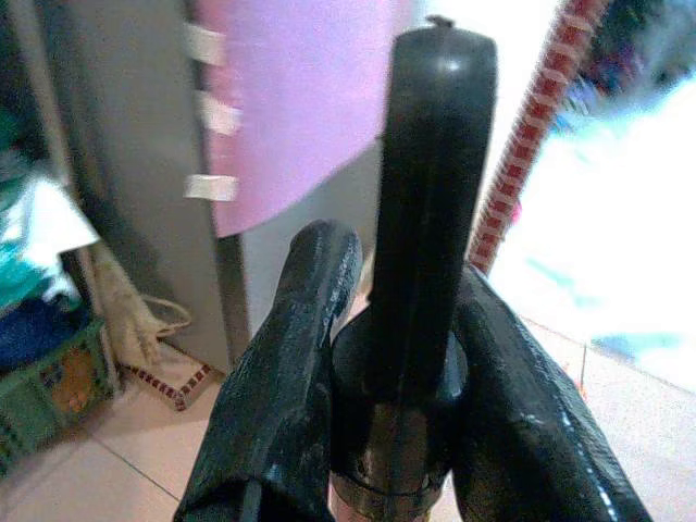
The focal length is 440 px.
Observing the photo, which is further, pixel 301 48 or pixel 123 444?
pixel 123 444

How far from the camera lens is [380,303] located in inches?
2.23

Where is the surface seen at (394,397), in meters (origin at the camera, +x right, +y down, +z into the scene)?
(0.006, 0.018, 0.060)

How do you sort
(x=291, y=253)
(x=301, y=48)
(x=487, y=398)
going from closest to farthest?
(x=487, y=398) < (x=291, y=253) < (x=301, y=48)

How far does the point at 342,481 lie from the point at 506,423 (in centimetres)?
3.2

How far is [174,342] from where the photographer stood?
3.063 feet

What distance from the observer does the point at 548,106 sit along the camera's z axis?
39.75 inches

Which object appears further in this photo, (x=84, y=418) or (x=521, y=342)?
(x=84, y=418)

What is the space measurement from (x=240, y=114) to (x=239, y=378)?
51.4 centimetres

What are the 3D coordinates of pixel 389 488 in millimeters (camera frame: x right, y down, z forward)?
(6, 36, 70)

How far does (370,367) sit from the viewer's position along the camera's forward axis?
60mm

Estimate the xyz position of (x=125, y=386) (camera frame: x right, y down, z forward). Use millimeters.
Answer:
(-490, 269, 952)

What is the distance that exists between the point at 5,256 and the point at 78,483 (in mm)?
504

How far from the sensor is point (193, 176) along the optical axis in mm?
626

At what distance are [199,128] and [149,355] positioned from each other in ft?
1.65

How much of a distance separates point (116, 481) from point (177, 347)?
0.868 ft

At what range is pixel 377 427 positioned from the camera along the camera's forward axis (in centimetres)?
6.3

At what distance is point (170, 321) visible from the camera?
0.88 metres

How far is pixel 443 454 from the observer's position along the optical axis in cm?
6.8

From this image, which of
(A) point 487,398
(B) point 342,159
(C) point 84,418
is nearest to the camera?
(A) point 487,398

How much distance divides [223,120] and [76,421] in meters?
0.71

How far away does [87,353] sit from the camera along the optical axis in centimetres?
80.3

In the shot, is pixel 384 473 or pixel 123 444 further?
pixel 123 444
